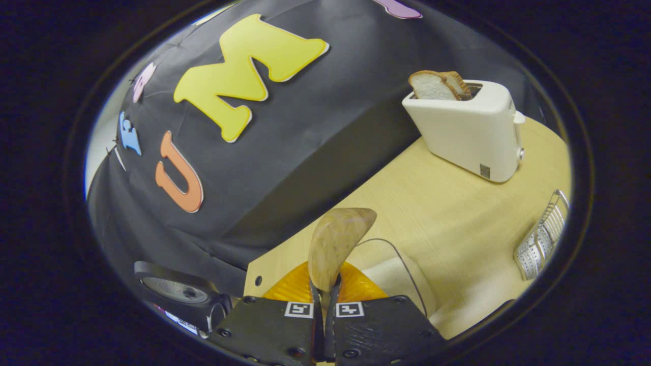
depth from camera for the wooden spoon near (x=335, y=244)
=> 0.092 m.
distance camera the spot at (x=368, y=153)
=> 0.400 m.
Which of the spot at (x=258, y=130) or the spot at (x=229, y=184) is the shorter distance from the camera?
=> The spot at (x=258, y=130).
What's the distance to the spot at (x=207, y=104) from the camera position?
=> 0.286 m.
Measure the straight-line distance from the spot at (x=401, y=145) to the wooden spoon near (x=335, y=244).
=> 0.418 m.
the spot at (x=267, y=207) vs the spot at (x=401, y=145), which is further away
=> The spot at (x=267, y=207).
